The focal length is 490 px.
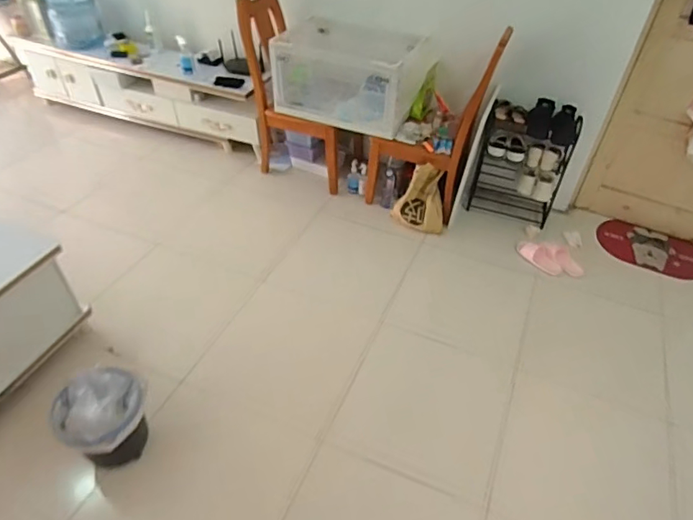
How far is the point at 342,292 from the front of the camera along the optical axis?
2.25 m

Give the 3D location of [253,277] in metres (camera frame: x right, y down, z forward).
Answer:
(-0.421, 0.078, 2.256)

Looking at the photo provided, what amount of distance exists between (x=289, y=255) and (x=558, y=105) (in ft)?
4.86

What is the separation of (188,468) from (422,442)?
0.87 meters

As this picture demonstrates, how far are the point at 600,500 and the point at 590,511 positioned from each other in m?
0.06

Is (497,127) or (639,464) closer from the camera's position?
(639,464)

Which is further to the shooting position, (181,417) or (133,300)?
(133,300)

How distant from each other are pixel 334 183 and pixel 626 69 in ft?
5.16

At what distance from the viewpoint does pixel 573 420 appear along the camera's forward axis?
6.427 feet

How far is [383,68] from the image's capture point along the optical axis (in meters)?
2.29

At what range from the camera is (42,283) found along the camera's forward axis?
6.318 feet

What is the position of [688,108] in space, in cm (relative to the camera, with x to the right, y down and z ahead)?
(161.9, -71.7, 220.3)

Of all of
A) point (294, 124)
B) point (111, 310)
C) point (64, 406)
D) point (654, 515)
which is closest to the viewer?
point (64, 406)

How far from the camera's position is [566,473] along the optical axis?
1.83 meters

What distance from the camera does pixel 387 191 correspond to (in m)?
2.76

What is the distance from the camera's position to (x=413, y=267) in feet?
8.60

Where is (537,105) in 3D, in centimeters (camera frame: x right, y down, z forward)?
(94.2, -76.0, 233.3)

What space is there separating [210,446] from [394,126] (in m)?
1.66

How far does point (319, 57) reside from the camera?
2614 millimetres

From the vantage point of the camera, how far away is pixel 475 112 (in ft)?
7.75

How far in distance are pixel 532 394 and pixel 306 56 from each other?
203.8 centimetres

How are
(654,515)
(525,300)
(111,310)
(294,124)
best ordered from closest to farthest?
(654,515), (111,310), (525,300), (294,124)

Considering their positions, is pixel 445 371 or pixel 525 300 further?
pixel 525 300
